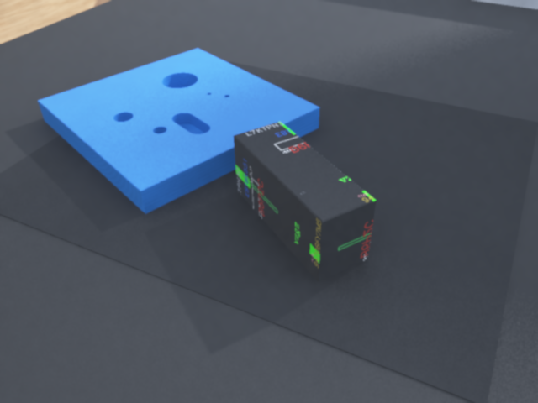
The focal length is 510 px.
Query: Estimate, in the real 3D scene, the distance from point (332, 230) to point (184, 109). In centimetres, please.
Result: 23.6
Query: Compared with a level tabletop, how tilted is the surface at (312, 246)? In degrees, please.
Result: 90
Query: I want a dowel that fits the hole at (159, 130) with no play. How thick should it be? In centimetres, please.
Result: 1.3
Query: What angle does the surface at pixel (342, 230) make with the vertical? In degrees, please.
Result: 0
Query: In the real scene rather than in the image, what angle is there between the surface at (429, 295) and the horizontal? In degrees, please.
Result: 0
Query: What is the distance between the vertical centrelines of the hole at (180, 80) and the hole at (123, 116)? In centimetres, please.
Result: 8.9
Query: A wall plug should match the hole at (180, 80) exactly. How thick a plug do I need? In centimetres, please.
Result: 3.8
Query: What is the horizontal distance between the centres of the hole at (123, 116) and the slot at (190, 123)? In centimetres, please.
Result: 6.7
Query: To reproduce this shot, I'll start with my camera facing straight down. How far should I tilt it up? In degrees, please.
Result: 51
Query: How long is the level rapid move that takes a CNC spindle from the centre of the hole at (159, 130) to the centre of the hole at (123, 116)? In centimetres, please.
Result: 4.7
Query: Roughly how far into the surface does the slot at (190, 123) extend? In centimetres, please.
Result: 1.2
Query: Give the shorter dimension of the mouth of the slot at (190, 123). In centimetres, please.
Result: 2.0
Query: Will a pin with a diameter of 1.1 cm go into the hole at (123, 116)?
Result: yep
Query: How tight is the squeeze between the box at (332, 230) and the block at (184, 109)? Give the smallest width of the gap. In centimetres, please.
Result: 2.7
